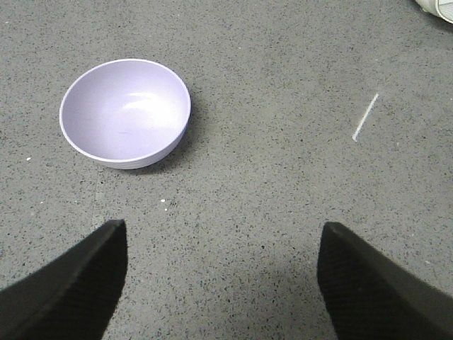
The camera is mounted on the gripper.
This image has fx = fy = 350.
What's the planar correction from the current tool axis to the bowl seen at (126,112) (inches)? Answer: left by 4.5 inches, down by 1.1 inches
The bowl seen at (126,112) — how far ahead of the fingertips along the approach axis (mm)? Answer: 308 millimetres
